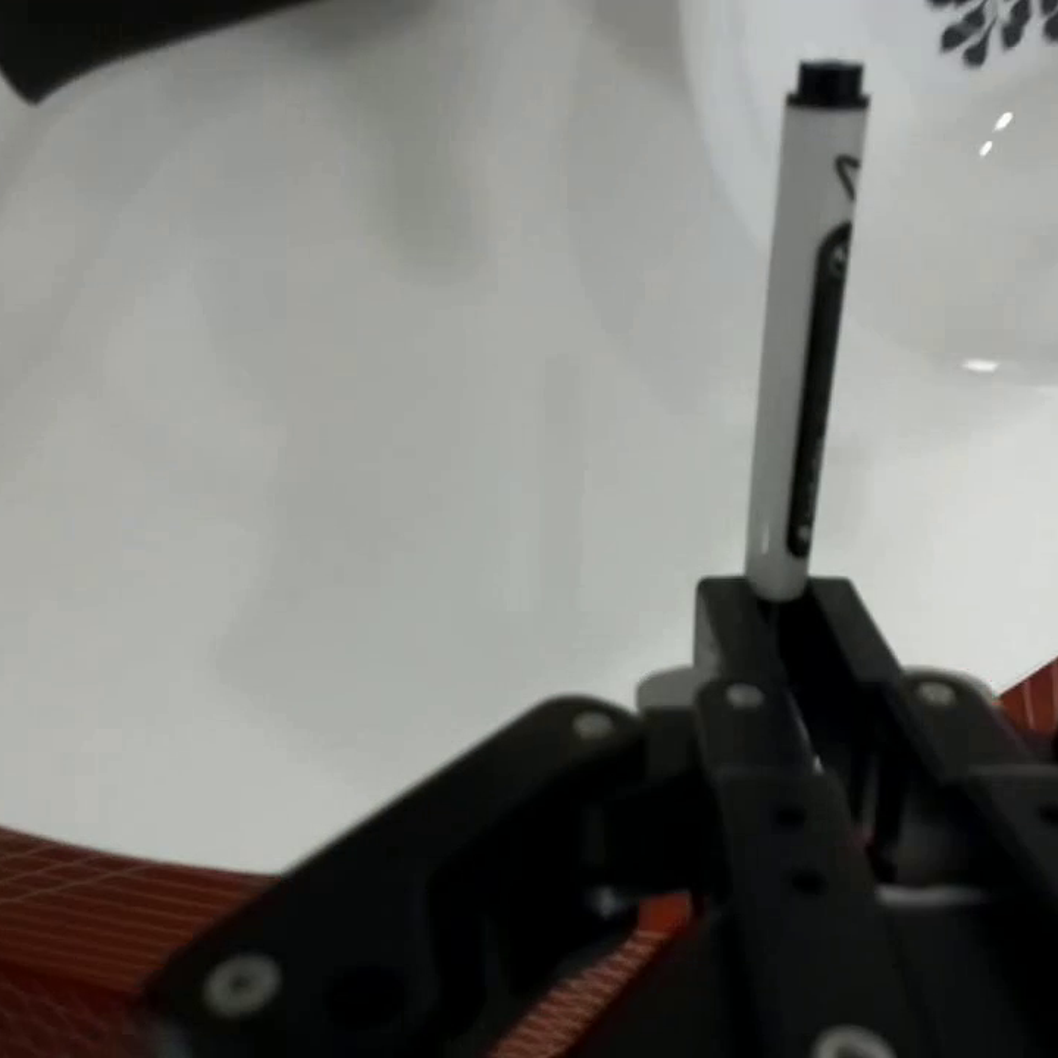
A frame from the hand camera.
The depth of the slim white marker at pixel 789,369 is 14 centimeters.
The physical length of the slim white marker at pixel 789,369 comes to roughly 7 centimeters.
